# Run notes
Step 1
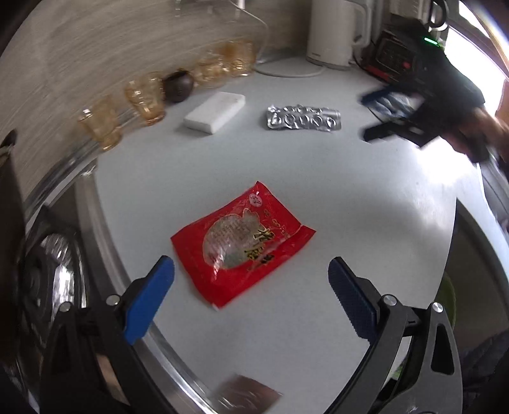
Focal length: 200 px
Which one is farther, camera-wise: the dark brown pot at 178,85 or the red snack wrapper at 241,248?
The dark brown pot sits farther back.

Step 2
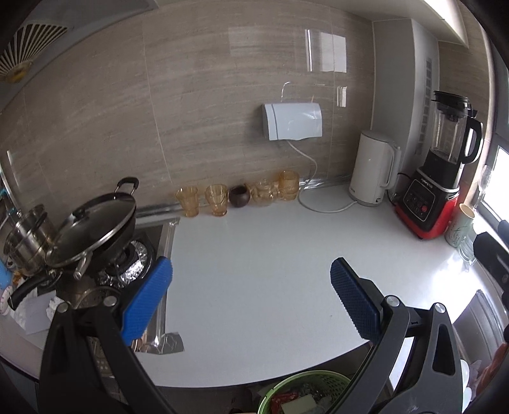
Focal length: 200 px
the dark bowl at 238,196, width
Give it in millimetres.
Approximately 73mm.

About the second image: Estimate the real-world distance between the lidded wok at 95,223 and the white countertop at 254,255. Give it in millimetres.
About 423mm, straight-line.

